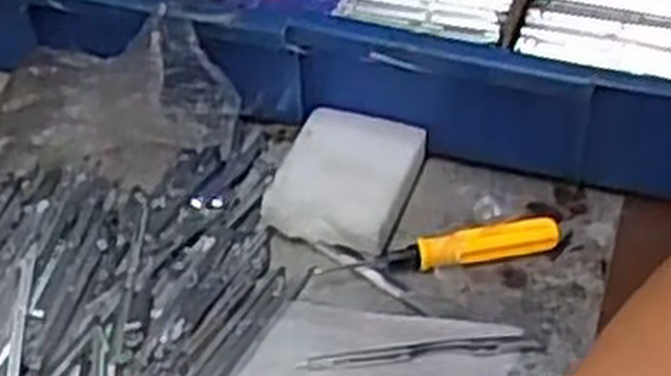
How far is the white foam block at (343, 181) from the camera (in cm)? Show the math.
Edge pixels: (280, 165), (409, 196)
Real size parallel to the image plane ~ 6.7 cm
Apparent size = sqrt((409 - 280)**2 + (196 - 165)**2) = 133 px
Focal length ~ 1120 px
Distance = focal length * real size / apparent size = 1120 * 6.7 / 133 = 56.4 cm
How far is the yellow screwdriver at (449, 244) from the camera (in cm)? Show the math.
Edge pixels: (326, 271), (563, 230)
Real size parallel to the image plane ~ 11.2 cm
Apparent size = sqrt((563 - 326)**2 + (271 - 230)**2) = 241 px
Distance = focal length * real size / apparent size = 1120 * 11.2 / 241 = 52.0 cm
